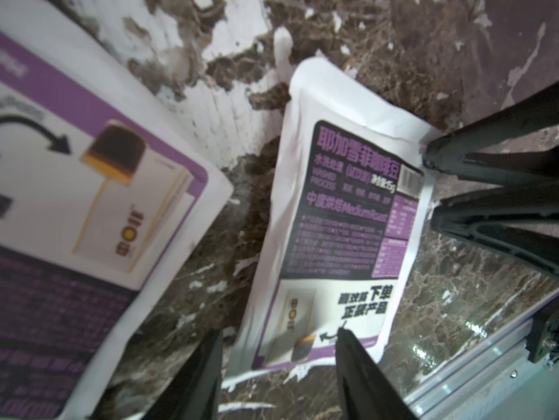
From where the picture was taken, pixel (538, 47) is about 13 cm away.
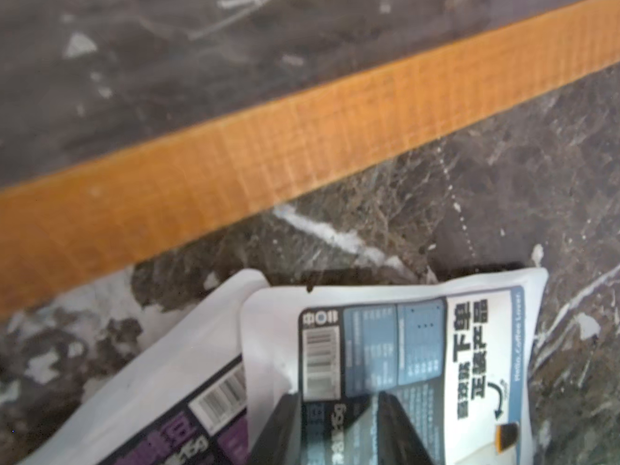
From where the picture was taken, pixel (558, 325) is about 13 cm away.
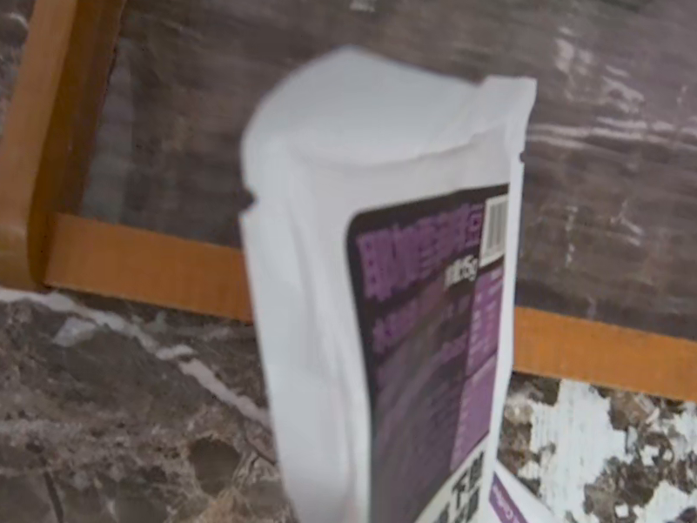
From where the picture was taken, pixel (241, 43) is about 22 cm away.
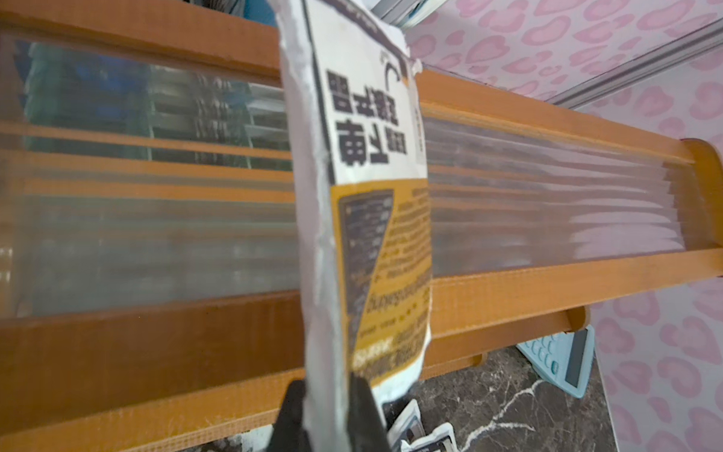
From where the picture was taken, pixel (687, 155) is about 36 cm away.
